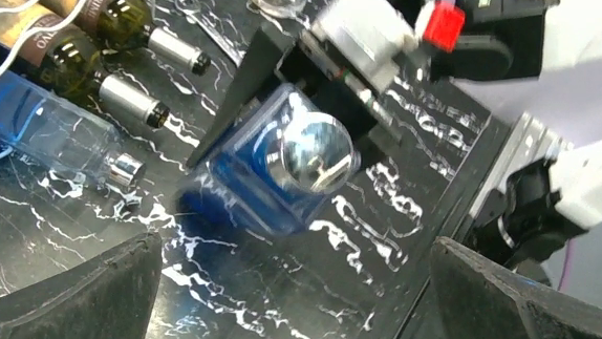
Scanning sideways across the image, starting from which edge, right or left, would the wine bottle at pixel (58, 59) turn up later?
right
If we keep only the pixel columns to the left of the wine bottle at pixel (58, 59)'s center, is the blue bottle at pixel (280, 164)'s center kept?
no
